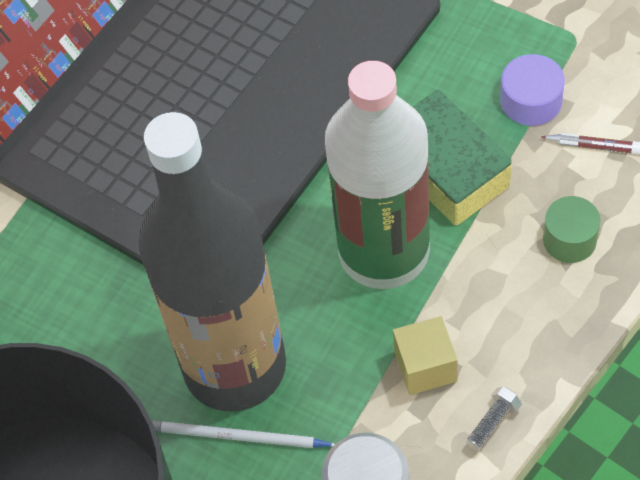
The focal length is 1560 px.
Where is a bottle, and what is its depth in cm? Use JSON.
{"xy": [209, 275], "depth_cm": 94.6}
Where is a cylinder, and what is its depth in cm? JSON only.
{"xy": [571, 229], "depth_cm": 113.4}
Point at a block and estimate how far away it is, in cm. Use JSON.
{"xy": [425, 355], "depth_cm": 108.4}
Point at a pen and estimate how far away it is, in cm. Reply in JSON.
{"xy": [239, 435], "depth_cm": 109.6}
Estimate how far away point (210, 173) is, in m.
1.199
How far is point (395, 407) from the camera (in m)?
1.107
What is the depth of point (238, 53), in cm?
125.3
